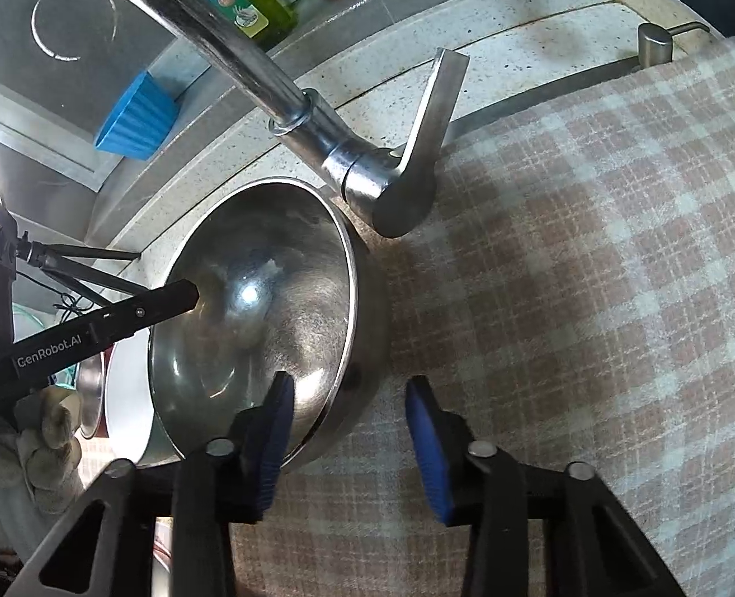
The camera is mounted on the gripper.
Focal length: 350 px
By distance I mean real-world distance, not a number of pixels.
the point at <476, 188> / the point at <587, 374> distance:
116 mm.
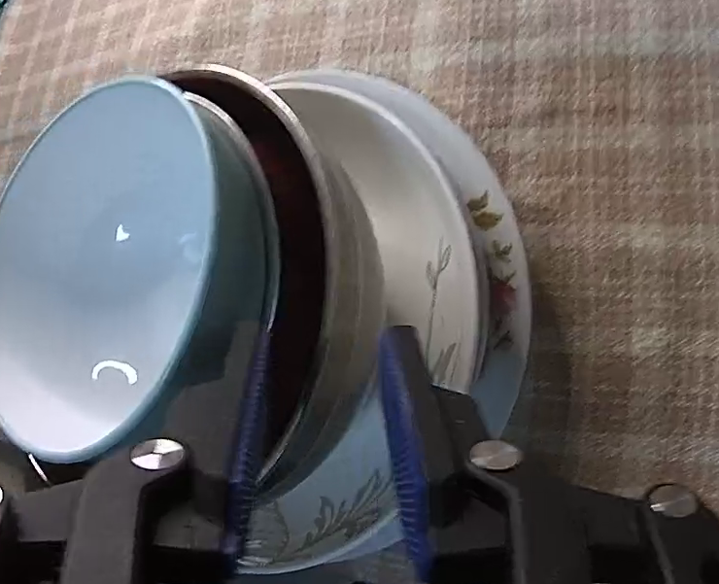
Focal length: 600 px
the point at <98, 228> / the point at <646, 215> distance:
189 mm.
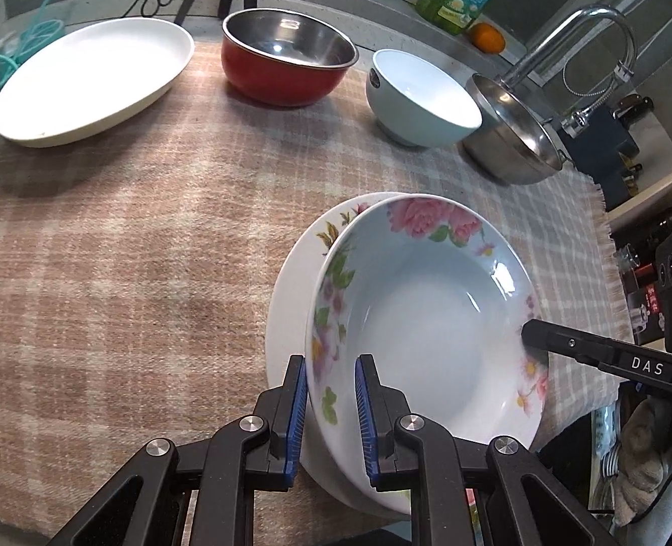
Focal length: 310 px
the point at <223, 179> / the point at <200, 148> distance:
31 mm.
